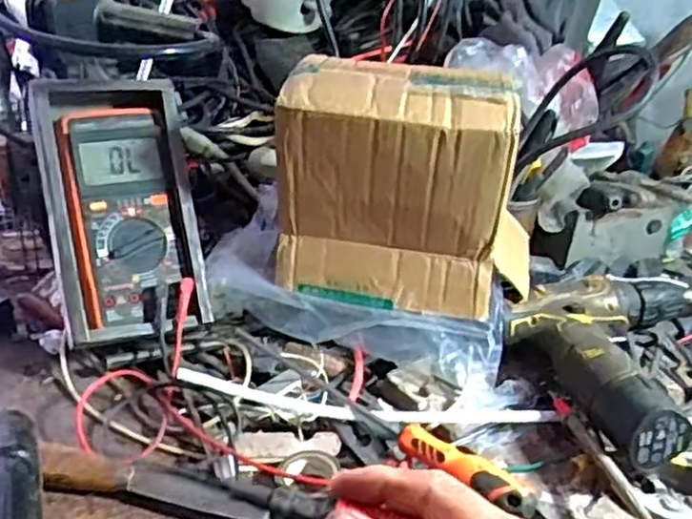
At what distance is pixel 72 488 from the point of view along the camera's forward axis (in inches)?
17.74

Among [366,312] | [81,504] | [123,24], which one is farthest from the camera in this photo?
[123,24]

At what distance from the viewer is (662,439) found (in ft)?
1.47

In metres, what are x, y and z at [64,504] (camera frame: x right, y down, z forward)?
(-0.176, 0.152, 0.444)

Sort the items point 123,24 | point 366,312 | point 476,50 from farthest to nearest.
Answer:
point 476,50 → point 123,24 → point 366,312

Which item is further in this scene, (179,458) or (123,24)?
(123,24)

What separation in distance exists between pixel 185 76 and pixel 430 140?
45.1cm

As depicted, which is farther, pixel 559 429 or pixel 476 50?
pixel 476 50

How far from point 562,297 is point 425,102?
0.20m

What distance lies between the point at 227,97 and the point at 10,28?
374mm

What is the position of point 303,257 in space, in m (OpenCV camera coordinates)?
(-0.034, -0.002, 0.577)

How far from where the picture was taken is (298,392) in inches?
21.36

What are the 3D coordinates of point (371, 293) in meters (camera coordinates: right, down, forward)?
(0.020, 0.027, 0.573)

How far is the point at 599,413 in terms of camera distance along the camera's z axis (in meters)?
0.48

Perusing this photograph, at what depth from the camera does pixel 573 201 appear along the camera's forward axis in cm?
75.2

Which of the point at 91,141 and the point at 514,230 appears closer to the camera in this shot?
the point at 91,141

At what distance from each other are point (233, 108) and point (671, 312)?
0.56 m

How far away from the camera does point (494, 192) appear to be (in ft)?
1.70

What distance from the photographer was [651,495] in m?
0.47

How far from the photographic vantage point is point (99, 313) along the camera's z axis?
543mm

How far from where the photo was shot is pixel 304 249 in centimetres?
57.7

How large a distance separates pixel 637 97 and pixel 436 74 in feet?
1.90

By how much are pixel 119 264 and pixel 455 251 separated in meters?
0.26
